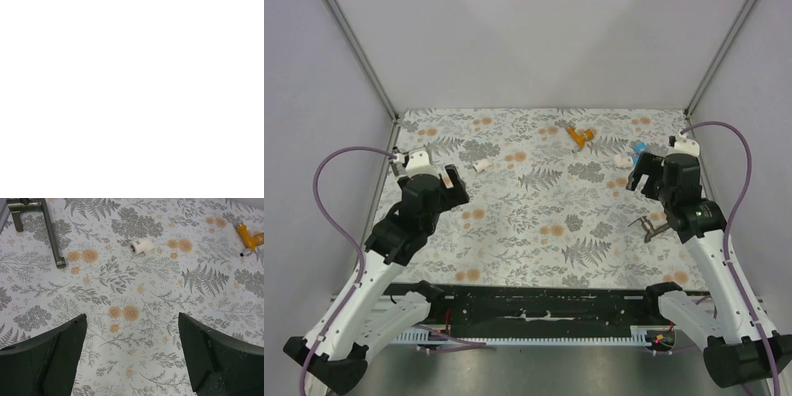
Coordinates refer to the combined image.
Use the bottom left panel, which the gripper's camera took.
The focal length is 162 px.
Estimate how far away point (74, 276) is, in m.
0.396
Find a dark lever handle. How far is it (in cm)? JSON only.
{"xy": [50, 233], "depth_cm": 38.8}
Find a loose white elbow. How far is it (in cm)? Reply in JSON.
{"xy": [141, 246], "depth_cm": 41.4}
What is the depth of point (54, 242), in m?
0.385
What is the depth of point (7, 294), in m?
0.357
